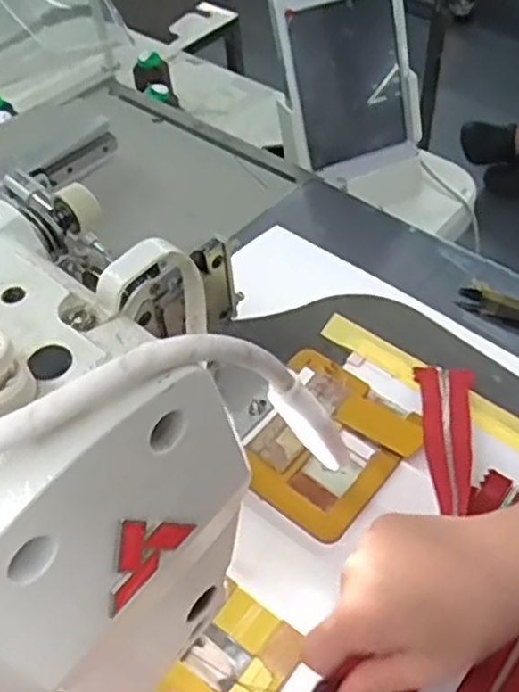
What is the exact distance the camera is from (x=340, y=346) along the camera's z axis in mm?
543

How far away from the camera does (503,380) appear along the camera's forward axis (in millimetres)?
518

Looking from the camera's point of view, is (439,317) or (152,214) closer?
(439,317)

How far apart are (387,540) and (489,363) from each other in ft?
0.742

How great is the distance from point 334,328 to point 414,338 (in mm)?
62

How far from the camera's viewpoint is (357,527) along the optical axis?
1.471 ft

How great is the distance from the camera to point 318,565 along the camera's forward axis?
0.438 metres

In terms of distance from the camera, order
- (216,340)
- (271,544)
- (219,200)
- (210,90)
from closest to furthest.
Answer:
(216,340) < (271,544) < (219,200) < (210,90)

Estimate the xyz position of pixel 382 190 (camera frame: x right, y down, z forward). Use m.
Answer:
(0.146, -0.185, 0.838)

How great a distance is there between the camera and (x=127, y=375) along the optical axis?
0.198 metres

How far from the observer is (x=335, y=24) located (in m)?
0.743

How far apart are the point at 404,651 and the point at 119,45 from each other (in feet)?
3.209

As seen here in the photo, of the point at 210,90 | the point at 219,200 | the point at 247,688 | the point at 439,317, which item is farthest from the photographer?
the point at 210,90

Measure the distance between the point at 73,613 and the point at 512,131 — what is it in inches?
81.69

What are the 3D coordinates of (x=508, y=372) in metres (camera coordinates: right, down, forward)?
(0.183, 0.019, 0.520)

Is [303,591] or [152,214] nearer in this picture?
[303,591]

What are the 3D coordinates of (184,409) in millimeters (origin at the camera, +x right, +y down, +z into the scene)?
(-23, 19, 217)

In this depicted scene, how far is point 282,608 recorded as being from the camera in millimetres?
418

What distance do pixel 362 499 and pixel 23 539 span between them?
301 mm

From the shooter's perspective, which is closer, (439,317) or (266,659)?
(266,659)

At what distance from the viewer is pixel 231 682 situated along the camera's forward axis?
39.7 centimetres

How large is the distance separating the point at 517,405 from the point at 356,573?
22.9 cm

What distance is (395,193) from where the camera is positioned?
0.841 m
